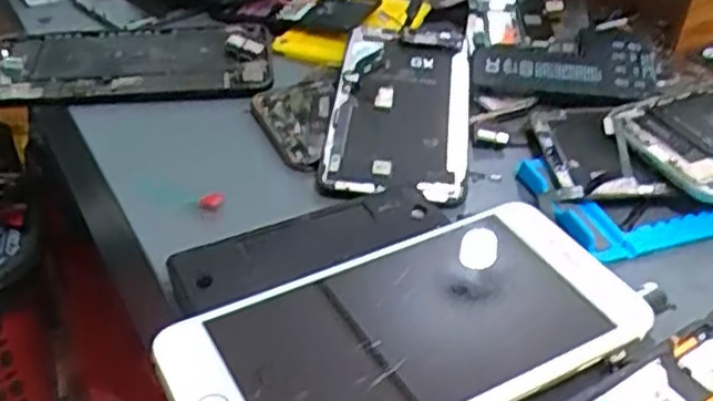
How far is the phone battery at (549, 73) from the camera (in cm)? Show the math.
Opposite edges: (470, 67), (655, 67)
Actual size ≈ 9.8 cm
Size in pixels = 655 - 470 = 185 px
Focal length ≈ 760 px
Depth = focal length · actual size / size in pixels = 760 · 9.8 / 185 = 40.3 cm
